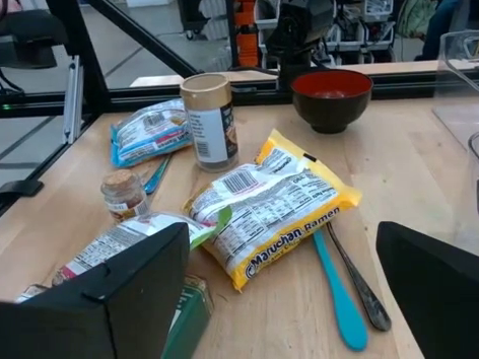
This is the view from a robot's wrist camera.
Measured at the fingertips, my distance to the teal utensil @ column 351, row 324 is 7 inches.
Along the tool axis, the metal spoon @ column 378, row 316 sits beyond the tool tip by 4 inches.
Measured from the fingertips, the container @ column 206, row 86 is 12 inches away.
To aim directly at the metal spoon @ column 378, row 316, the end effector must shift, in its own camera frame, down.
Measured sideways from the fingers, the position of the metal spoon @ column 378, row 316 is 3 inches right.
